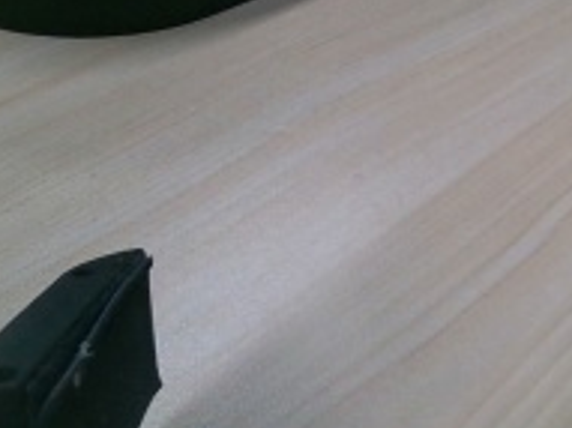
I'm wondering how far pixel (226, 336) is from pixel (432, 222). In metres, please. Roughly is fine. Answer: ~0.06 m
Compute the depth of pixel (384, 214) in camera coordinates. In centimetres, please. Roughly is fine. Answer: ~16 cm
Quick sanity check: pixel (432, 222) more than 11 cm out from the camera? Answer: Yes
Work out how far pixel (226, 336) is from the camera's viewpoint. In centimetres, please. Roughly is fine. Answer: ~14 cm
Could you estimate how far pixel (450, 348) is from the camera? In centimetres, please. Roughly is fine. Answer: ~15 cm
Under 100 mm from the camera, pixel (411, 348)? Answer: No
